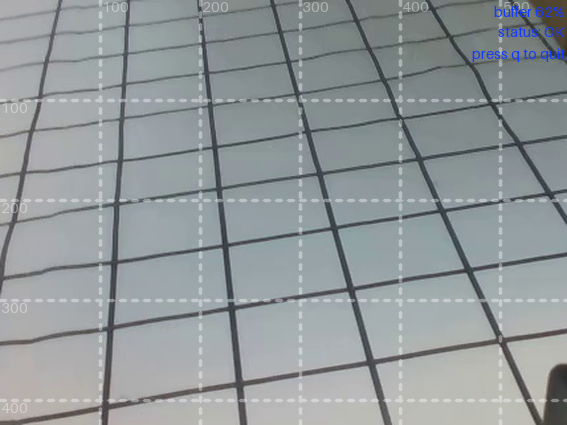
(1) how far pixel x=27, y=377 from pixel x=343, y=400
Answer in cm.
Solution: ~11 centimeters
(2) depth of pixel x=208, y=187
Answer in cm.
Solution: ~37 centimeters
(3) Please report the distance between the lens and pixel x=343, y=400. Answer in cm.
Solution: ~27 centimeters
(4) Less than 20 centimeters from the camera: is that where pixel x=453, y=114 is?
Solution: no
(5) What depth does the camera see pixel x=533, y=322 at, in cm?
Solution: ~29 centimeters
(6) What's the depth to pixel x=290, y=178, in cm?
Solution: ~37 centimeters
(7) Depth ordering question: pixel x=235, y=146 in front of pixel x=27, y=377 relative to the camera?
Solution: no
